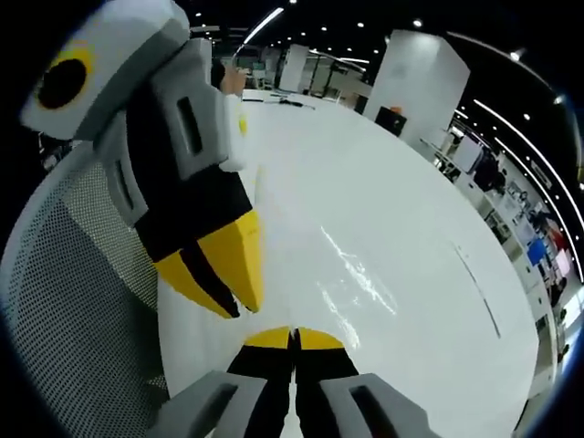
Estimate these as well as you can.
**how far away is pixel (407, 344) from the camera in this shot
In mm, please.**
~184 mm

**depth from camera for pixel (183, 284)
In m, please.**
~0.085 m

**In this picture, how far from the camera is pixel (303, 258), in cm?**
~24.3 cm

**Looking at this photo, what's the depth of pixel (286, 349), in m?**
~0.081 m

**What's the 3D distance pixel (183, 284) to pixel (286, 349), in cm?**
~6.0 cm

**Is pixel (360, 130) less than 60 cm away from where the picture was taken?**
no

